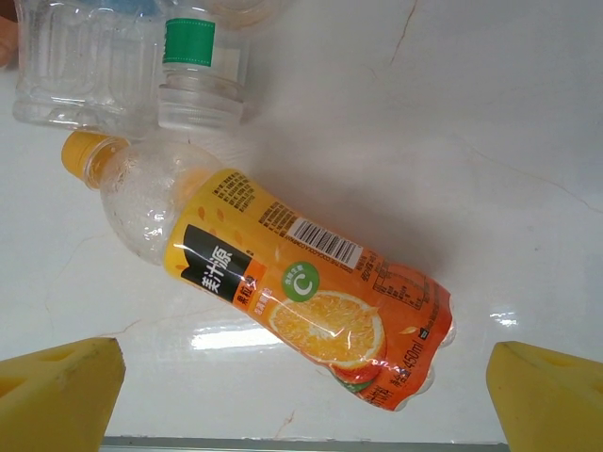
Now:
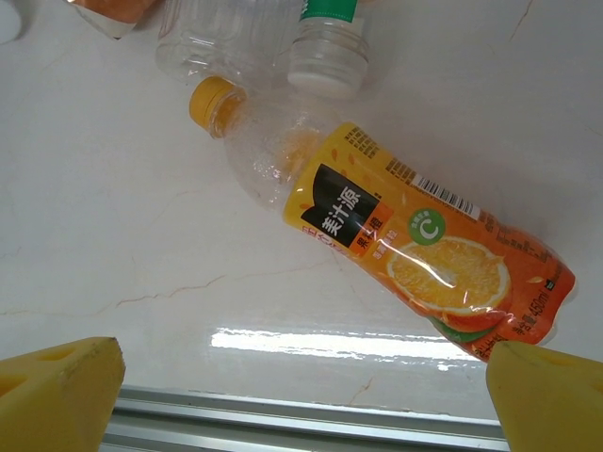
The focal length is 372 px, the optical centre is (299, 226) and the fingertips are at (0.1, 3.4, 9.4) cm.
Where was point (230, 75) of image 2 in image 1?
[100, 125]
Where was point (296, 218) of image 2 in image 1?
[178, 276]
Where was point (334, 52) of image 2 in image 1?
[202, 99]
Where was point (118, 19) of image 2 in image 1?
out of view
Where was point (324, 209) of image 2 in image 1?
[200, 269]
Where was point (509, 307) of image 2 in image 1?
[385, 360]
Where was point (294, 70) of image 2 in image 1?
[163, 118]
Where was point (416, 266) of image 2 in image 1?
[295, 321]
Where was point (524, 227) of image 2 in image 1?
[411, 261]
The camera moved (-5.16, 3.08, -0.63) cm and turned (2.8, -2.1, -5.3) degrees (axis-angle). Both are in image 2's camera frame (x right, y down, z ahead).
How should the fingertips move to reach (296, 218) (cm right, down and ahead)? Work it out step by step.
Same point in image 1: (178, 276)
Lens distortion: small
Corrected for the turn = (178, 276) rotated by (-2.8, 2.1, 5.3) degrees = (187, 283)
Parallax in x = 187 − 296 = -109 px
Pixels from centre = 187 − 299 = -112 px
Depth = (focal length × move right − pixels from centre × move ahead) / parallax = (372 × (-5.16) − (-112) × (-0.63)) / (-109) = (-1919.52 − 70.56) / (-109) = -1990.08 / (-109) = 18.3 cm
Right of the camera = (x − centre x) × depth / focal length = (296 − 299) × 18.3 / 372 = -0.1 cm
Down from the camera = (y − centre y) × depth / focal length = (218 − 226) × 18.3 / 372 = -0.4 cm
From the fingertips = (right, down, depth) − fingertips = (-0.1, -0.4, 18.3) − (0.1, 3.4, 9.4) = (-0.2, -3.8, 8.9) cm
Would closing now pinch that exact spot? no
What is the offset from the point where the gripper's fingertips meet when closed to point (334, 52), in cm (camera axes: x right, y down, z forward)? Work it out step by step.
Same point in image 1: (202, 99)
Lens distortion: small
Corrected for the turn = (202, 99) rotated by (-2.8, 2.1, 5.3) degrees = (229, 112)
Parallax in x = 229 − 334 = -105 px
Pixels from centre = 229 − 299 = -70 px
Depth = (focal length × move right − pixels from centre × move ahead) / parallax = (372 × (-5.16) − (-70) × (-0.63)) / (-105) = (-1919.52 − 44.1) / (-105) = -1963.62 / (-105) = 18.7 cm
Right of the camera = (x − centre x) × depth / focal length = (334 − 299) × 18.7 / 372 = 1.8 cm
Down from the camera = (y − centre y) × depth / focal length = (52 − 226) × 18.7 / 372 = -8.7 cm
From the fingertips = (right, down, depth) − fingertips = (1.8, -8.7, 18.7) − (0.1, 3.4, 9.4) = (1.7, -12.1, 9.3) cm
Would closing now pinch that exact spot? no
